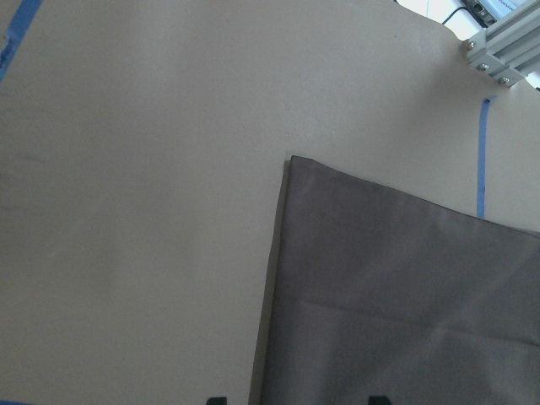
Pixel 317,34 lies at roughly 34 cm from the camera.
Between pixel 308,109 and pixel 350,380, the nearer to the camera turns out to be pixel 350,380.
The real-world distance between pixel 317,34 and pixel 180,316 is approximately 26 cm.
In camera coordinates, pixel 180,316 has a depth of 24 cm.
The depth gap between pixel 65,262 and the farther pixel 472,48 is 19 cm.
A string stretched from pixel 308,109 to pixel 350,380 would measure 21 cm.
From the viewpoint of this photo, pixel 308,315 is 27 cm away.
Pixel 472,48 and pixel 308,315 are 33 cm apart.
